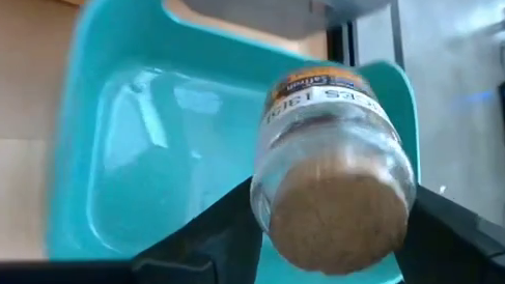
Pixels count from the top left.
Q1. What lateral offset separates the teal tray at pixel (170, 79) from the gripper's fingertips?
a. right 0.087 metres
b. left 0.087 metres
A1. b

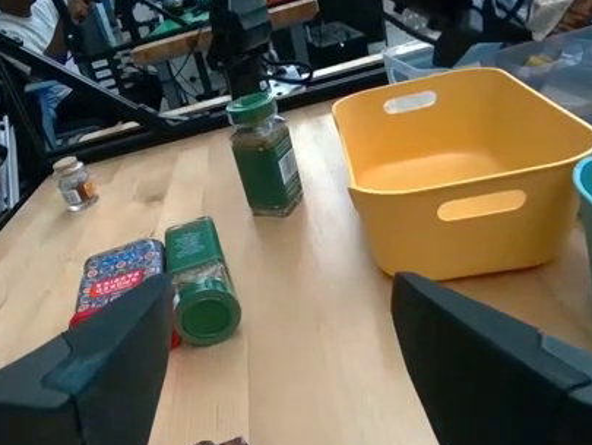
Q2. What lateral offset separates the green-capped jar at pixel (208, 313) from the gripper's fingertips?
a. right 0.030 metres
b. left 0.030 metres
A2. b

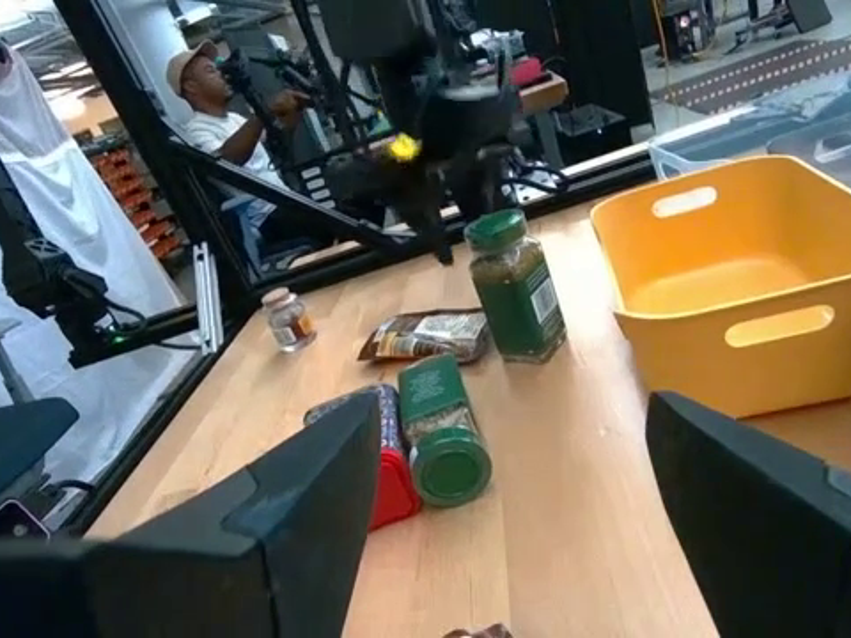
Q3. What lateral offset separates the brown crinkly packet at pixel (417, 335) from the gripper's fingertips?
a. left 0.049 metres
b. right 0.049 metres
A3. a

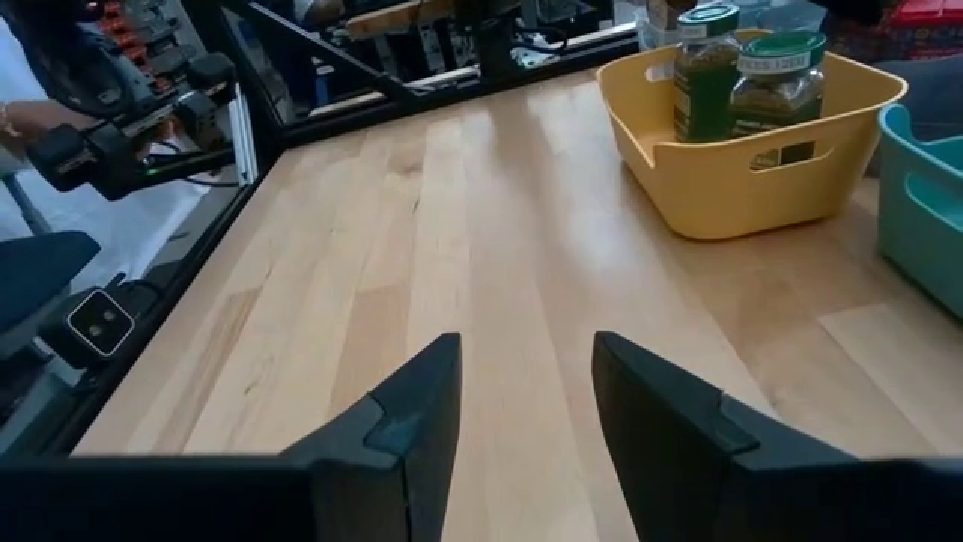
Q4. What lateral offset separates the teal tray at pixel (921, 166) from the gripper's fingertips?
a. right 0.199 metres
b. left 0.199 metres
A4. a

